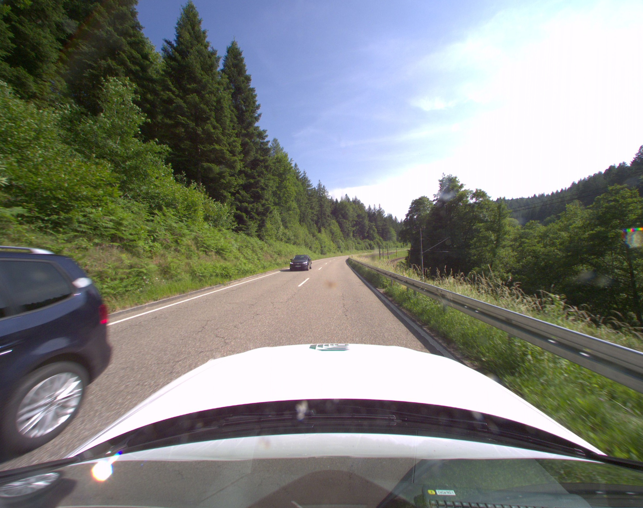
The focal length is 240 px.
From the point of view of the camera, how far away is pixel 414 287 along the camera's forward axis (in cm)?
704

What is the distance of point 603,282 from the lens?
28917mm

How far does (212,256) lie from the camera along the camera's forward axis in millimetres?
14812

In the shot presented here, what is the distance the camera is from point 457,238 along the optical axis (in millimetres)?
52117

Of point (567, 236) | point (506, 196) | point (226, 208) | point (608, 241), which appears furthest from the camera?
point (506, 196)

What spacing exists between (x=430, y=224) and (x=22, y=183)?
213 feet

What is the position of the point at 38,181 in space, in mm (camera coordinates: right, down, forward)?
(-7939, -1946, 6652)

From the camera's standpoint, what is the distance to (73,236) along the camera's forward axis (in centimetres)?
748

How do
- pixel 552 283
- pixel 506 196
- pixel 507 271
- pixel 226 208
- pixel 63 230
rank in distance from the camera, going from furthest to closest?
pixel 507 271, pixel 506 196, pixel 552 283, pixel 226 208, pixel 63 230

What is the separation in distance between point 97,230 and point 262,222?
23.1 meters

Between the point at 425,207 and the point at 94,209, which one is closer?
the point at 94,209

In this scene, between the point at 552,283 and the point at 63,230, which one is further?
the point at 552,283

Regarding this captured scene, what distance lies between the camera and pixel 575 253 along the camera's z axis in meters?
27.0

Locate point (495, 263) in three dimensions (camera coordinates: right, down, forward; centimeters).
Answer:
(2894, 183, 4108)

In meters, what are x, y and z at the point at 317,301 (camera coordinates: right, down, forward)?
(-0.28, 1.58, 7.81)

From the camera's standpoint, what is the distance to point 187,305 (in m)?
7.70

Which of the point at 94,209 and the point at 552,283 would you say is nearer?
the point at 94,209

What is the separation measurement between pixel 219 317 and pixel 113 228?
5.54 metres

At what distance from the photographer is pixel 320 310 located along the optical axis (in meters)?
6.66

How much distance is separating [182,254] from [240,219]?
1626 cm

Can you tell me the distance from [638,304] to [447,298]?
37.7m

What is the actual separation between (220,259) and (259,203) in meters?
14.4

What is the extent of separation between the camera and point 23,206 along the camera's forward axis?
684 cm
